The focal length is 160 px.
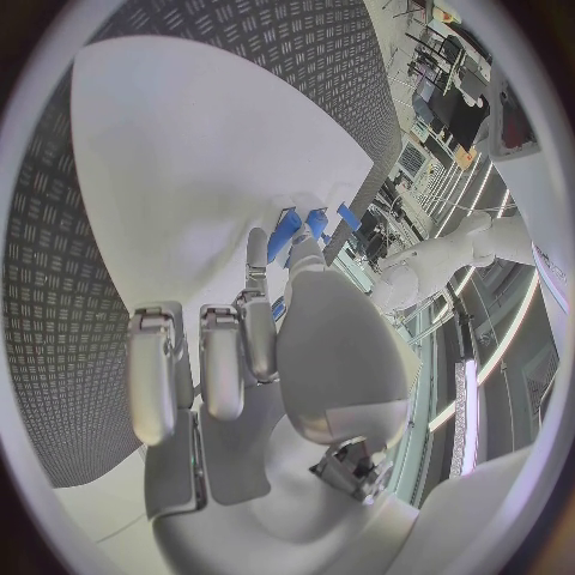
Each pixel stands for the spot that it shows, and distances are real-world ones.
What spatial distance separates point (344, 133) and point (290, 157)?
0.262 ft

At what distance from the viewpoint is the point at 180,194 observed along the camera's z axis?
0.207 feet

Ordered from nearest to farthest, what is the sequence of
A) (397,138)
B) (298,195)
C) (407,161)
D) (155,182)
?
(155,182) < (298,195) < (397,138) < (407,161)

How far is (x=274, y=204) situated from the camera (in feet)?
0.406

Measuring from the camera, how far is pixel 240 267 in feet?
0.478

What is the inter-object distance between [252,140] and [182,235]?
56 millimetres

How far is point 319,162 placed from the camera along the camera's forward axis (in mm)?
130

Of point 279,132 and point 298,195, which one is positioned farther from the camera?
point 298,195

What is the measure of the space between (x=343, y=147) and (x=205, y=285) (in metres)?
0.176

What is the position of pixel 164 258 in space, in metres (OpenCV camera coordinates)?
(-0.066, -0.013, 0.076)

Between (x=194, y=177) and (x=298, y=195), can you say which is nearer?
(x=194, y=177)

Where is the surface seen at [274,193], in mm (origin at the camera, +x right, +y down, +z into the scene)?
(-6, -57, 115)

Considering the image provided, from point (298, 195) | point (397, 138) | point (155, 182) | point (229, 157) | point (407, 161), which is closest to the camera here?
point (155, 182)

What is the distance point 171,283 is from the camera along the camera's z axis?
9.1cm

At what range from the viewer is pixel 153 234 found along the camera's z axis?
0.207ft

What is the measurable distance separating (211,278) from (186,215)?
2.21 inches

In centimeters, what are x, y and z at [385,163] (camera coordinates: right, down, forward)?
(27.5, -26.4, 33.1)

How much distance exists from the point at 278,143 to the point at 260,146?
0.014 metres

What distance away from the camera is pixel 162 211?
2.37 inches

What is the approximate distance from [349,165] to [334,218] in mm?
98

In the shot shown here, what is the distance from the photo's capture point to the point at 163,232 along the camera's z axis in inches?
2.65

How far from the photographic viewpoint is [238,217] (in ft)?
0.342

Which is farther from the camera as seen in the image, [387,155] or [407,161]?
[407,161]
